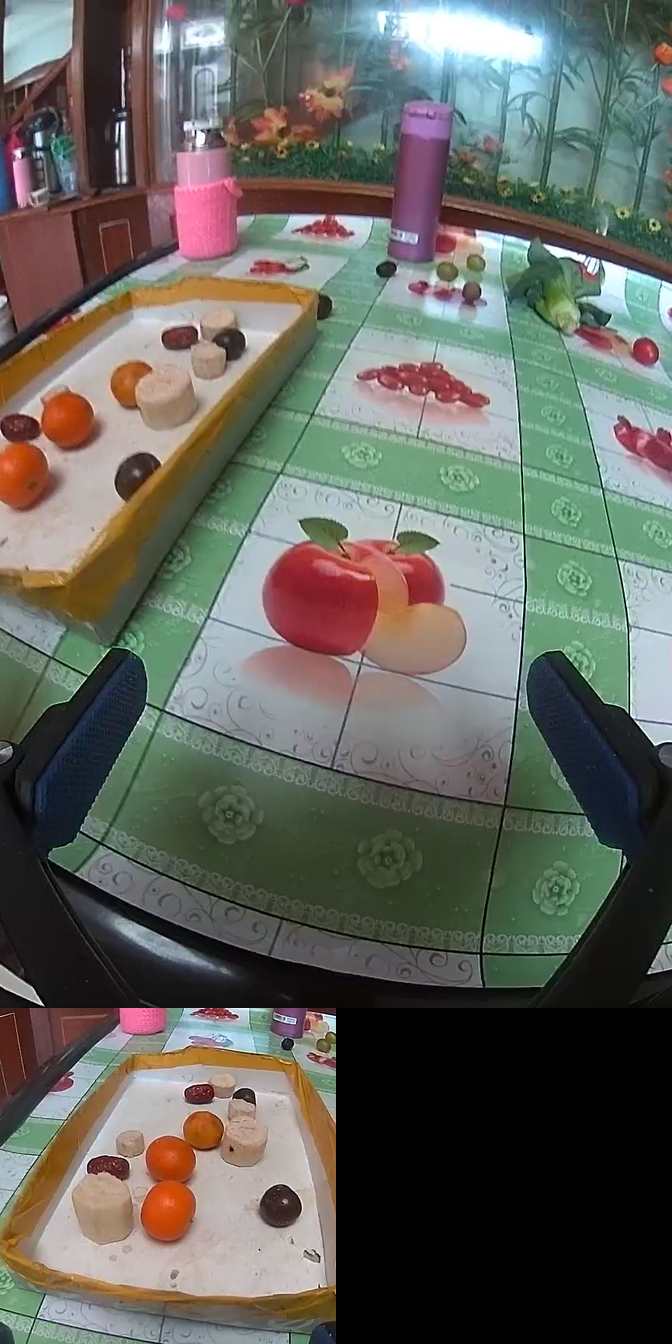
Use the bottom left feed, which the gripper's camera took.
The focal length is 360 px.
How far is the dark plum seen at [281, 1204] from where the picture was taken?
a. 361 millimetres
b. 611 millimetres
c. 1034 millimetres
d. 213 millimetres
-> d
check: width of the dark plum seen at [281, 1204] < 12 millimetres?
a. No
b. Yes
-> a
